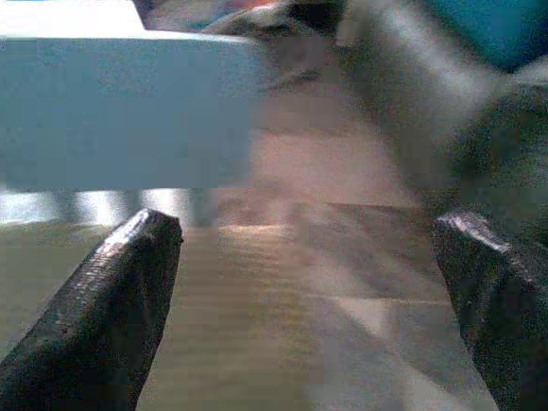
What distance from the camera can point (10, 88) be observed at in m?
0.426

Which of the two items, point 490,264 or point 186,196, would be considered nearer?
point 490,264

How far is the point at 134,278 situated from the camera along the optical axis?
7.4 centimetres

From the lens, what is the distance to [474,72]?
0.785m

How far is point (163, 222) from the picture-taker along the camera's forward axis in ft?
0.301

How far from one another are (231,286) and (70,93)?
28.9 cm

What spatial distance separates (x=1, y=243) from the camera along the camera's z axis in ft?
1.566

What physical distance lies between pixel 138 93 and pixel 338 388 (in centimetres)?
68.1

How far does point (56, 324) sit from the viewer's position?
6.0 centimetres

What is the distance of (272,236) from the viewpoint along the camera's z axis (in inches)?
20.85

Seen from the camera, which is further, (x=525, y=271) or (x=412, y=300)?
(x=412, y=300)

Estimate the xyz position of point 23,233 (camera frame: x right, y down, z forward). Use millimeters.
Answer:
(-315, 36, 486)

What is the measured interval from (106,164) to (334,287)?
612 millimetres

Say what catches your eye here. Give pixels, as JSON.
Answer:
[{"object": "pillow", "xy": [491, 14]}]

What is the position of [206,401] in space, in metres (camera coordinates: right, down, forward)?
(-0.070, 0.203, 0.400)

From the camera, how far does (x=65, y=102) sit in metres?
0.439

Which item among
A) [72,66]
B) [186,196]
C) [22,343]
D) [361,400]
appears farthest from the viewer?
[361,400]

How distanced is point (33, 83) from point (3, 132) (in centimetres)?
7.9
